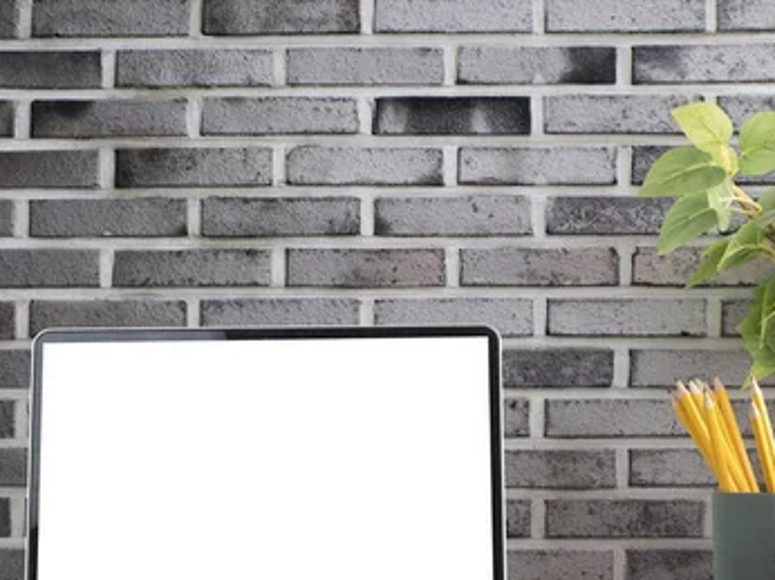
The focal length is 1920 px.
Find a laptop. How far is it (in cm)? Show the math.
Location: (265, 516)
Endpoints: (27, 529), (502, 498)
Span in the image = sqrt((502 - 27)^2 + (529 - 498)^2) = 476 px
Actual span: about 32.0 cm
Depth = focal length * actual span / span in the image = 1920 * 32.0 / 476 = 129.1 cm
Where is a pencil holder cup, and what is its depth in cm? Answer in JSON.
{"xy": [753, 554], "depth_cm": 128.7}
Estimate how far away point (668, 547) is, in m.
1.46
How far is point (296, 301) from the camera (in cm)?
145.6
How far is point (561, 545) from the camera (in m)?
1.46
